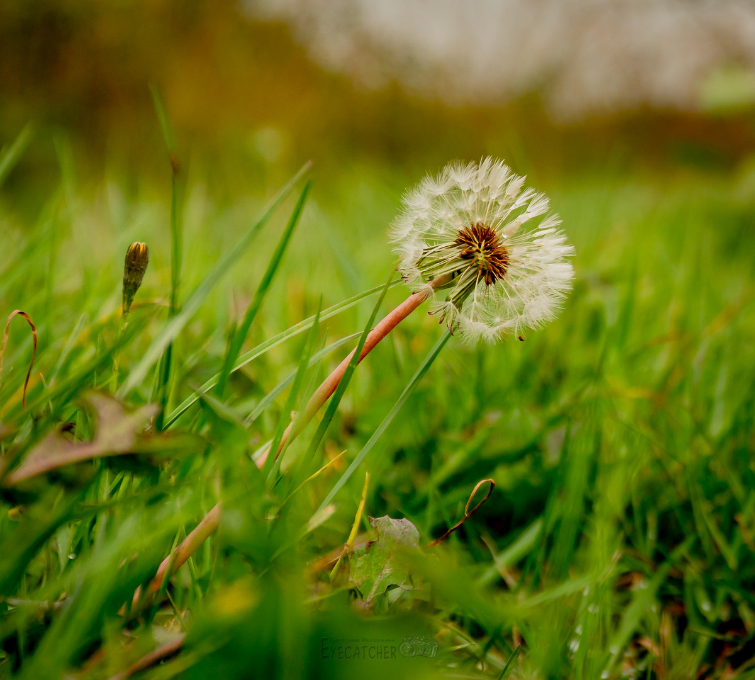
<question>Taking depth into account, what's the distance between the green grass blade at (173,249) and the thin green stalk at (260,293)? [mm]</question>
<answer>27 millimeters</answer>
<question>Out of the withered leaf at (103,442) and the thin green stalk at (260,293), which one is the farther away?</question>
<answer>The thin green stalk</answer>
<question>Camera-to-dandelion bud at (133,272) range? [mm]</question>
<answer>161 millimeters</answer>
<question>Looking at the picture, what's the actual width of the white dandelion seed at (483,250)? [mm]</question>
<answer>48 millimeters</answer>
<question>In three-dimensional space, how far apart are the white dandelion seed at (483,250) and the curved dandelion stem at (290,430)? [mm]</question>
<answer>64 millimeters</answer>
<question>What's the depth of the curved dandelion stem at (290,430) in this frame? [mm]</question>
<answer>150 millimeters</answer>
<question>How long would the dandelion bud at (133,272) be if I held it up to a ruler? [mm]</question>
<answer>18 millimeters</answer>
